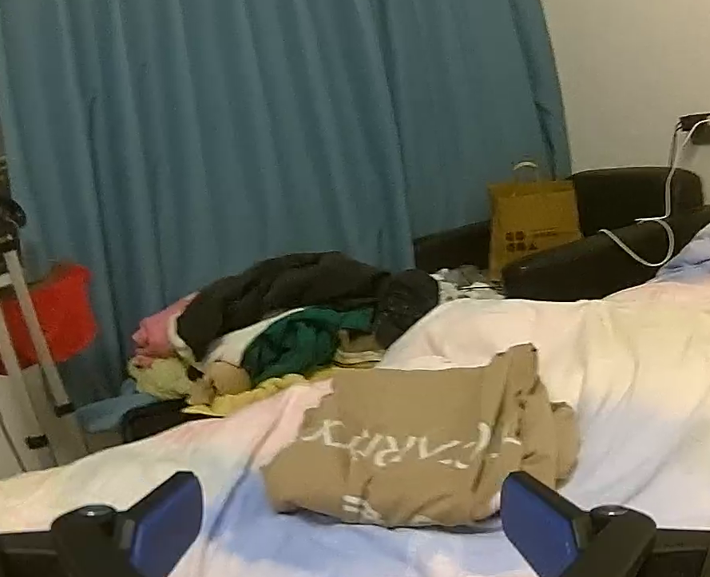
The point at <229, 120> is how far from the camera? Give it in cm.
164.7 cm.
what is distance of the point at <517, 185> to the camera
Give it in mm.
1737 mm.
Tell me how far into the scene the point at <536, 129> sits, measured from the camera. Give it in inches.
76.8 in.
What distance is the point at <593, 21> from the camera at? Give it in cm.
166.6 cm.
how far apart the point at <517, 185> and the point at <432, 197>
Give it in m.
0.270 m.
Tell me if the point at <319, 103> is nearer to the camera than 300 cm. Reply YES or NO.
YES.
